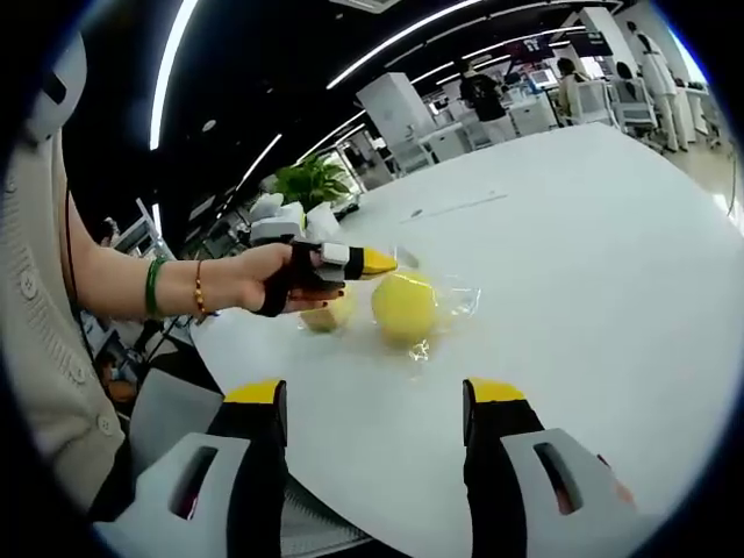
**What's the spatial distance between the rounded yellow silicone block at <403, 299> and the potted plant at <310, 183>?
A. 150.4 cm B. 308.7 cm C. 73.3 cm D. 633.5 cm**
C.

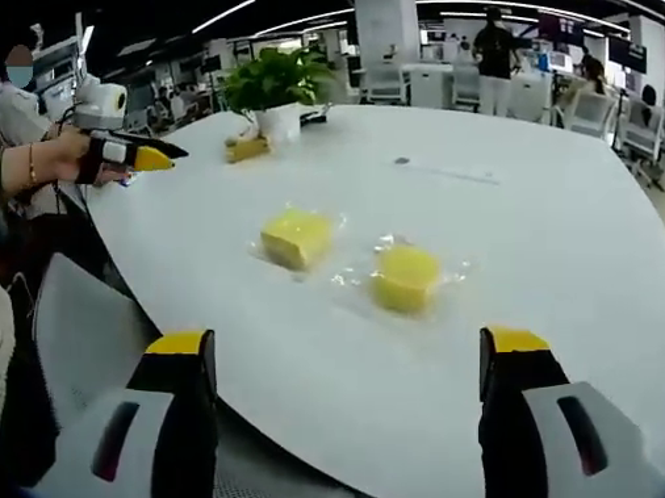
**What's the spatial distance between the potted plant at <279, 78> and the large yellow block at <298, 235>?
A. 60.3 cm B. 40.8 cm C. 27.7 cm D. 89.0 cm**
A.

